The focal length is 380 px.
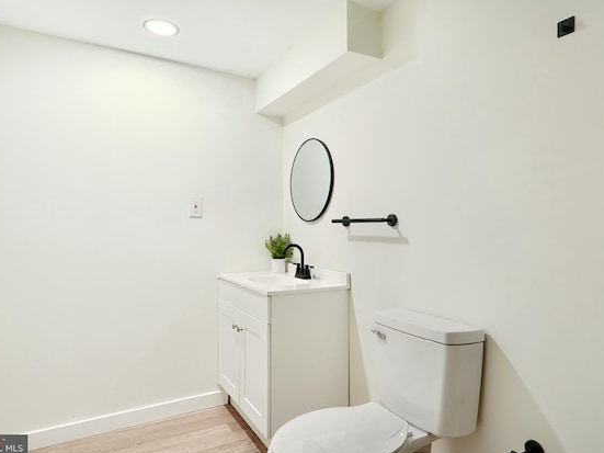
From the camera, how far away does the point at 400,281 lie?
1.72 meters

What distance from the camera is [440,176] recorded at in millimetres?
1530

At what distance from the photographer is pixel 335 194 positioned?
7.16ft

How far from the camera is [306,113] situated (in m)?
2.45

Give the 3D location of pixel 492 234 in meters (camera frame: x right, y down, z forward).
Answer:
(0.67, 0.03, 1.33)

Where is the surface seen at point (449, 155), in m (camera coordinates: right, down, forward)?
(0.58, -0.28, 1.49)

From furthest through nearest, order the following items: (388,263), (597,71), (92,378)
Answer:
(92,378) > (388,263) > (597,71)

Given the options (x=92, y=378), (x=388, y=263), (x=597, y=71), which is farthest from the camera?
(x=92, y=378)

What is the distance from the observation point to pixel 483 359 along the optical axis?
1358 millimetres

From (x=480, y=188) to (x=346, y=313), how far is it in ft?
3.28

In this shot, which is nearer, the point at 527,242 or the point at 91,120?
the point at 527,242

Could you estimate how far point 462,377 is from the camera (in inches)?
51.2

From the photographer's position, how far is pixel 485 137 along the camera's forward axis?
136cm

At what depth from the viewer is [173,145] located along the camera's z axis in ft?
7.80

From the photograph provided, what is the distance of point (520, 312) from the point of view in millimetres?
1241

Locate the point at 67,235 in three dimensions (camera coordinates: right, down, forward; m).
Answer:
(-1.29, 0.05, 2.09)

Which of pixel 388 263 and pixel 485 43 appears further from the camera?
pixel 388 263

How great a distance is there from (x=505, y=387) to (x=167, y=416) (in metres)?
1.94

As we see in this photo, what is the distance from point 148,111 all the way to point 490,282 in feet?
6.81

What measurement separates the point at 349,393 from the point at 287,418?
376mm

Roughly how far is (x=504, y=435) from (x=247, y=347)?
4.08 feet

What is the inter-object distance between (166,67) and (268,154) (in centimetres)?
84

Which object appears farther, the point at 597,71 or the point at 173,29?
the point at 173,29
